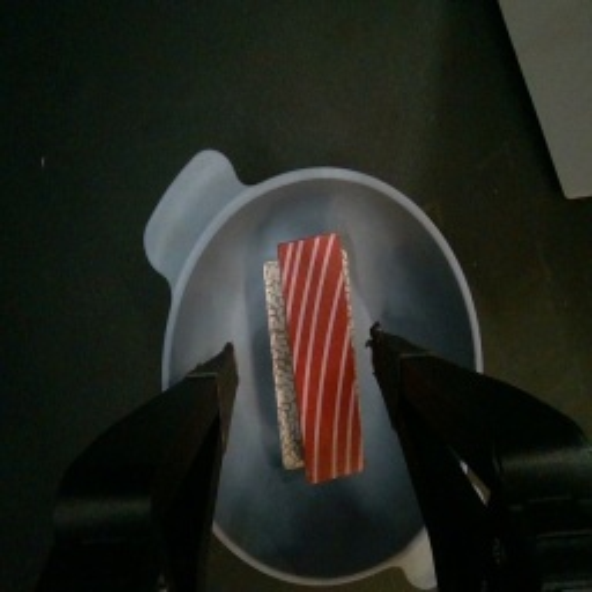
The estimated depth of point x=507, y=366 from the camera is 18.8 centimetres.
The estimated depth of point x=549, y=294 from the camera is 18.5 centimetres.
The estimated depth of point x=130, y=345 from the camera is 18.4 centimetres.
The estimated depth of point x=137, y=274 from the camera is 18.1 centimetres.
The estimated depth of point x=496, y=359 from the camera is 18.8 centimetres.
The estimated depth of point x=516, y=468 from the camera is 7.2 centimetres.
Point x=516, y=468 and point x=549, y=294 are 14.5 centimetres apart.
The estimated depth of point x=394, y=163 from the camera is 17.8 centimetres.
